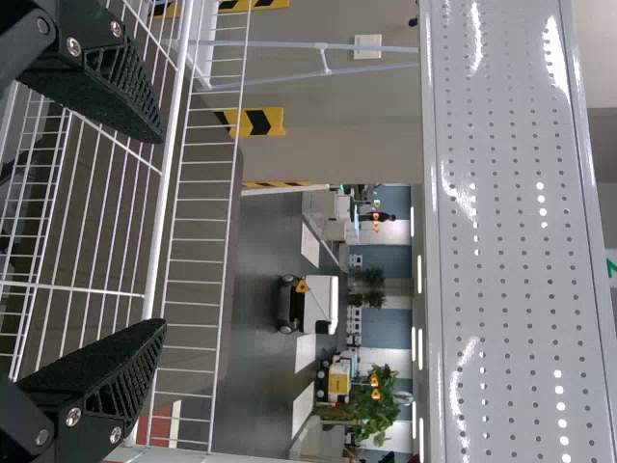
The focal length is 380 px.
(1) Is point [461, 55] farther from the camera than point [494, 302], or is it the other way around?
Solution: Of point [461, 55] and point [494, 302], the one sitting further away is point [461, 55].
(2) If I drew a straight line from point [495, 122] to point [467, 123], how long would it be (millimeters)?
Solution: Measured in 3D, the distance from point [495, 122] to point [467, 123] is 33 mm.
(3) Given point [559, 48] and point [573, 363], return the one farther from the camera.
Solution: Between point [559, 48] and point [573, 363], the object deeper in the scene is point [559, 48].
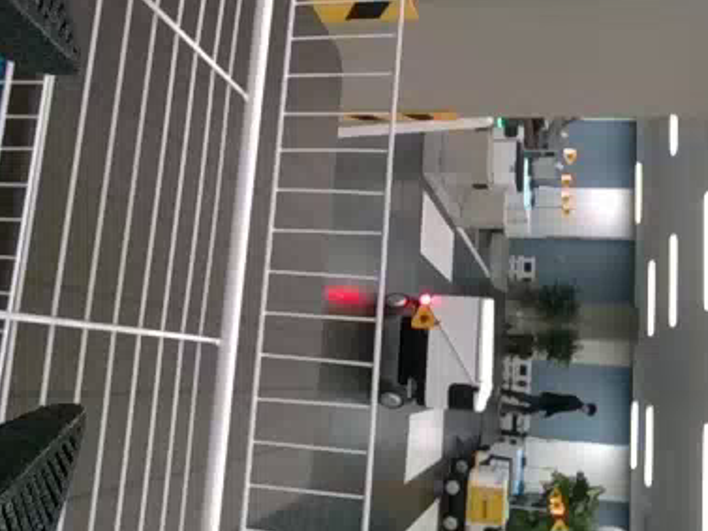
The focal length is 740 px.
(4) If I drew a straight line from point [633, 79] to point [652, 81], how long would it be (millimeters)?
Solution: Measured in 3D, the distance from point [633, 79] to point [652, 81] is 51 mm.
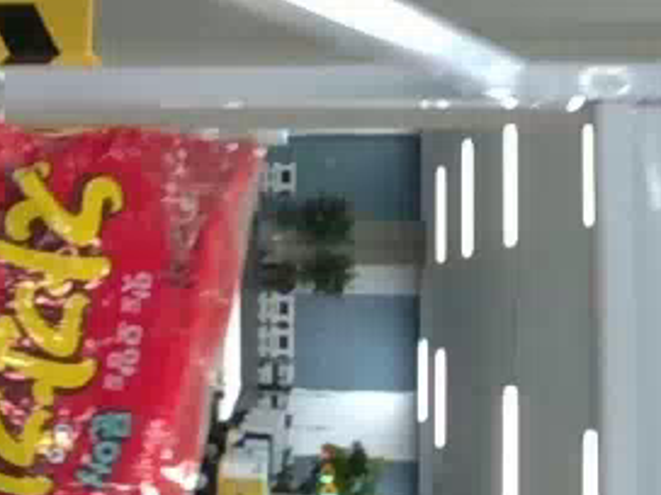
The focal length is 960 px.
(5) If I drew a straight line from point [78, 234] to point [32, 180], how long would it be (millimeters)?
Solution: Measured in 3D, the distance from point [78, 234] to point [32, 180] is 26 mm.
